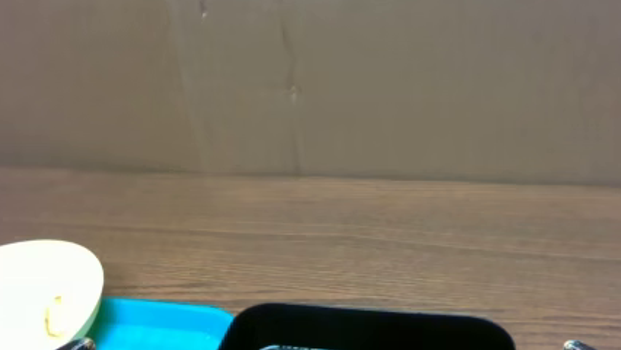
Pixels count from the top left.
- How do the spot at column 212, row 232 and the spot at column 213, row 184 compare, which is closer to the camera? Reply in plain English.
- The spot at column 212, row 232 is in front.
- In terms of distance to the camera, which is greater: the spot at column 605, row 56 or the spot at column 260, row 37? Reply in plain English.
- It's the spot at column 260, row 37.
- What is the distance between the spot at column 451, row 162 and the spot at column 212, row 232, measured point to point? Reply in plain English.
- They're about 12.2 inches apart.
